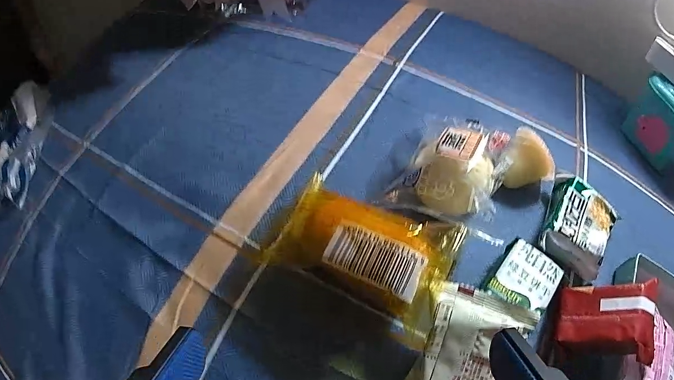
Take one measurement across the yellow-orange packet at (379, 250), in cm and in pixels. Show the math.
Real size ≈ 9.5 cm
Endpoints: (290, 212), (446, 278)
Size in the image = √((446 - 290)² + (278 - 212)²) = 169 px
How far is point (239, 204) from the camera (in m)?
0.237
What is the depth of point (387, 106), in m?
0.284
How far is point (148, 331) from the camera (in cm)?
19.3
